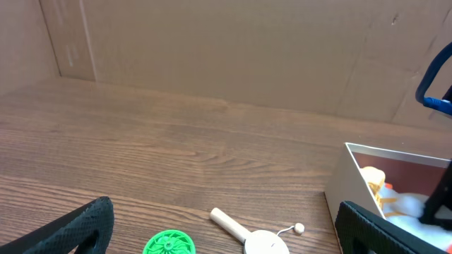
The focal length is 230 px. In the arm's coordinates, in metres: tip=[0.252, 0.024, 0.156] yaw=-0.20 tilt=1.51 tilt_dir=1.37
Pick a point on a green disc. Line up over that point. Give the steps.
Green disc: at (171, 242)
Spot straight below the gripper: below the image
Error right in the image: about -0.038 m
Error up in the image: about 0.079 m
Image right, in the arm's axes = (cos(yaw), sin(yaw)) = (cos(-0.20), sin(-0.20)) = (0.980, -0.199)
Image up, in the arm's axes = (-sin(yaw), cos(yaw)) = (0.199, 0.980)
Move = error right * image right + error up * image up = -0.038 * (0.980, -0.199) + 0.079 * (0.199, 0.980) = (-0.022, 0.085) m
New position = tip + move = (0.252, 0.024) + (-0.022, 0.085) = (0.230, 0.109) m
Distance to move = sqrt((-0.022)^2 + 0.085^2) = 0.088 m
Lined up already (within 0.02 m)? 0.088 >= 0.02, so no
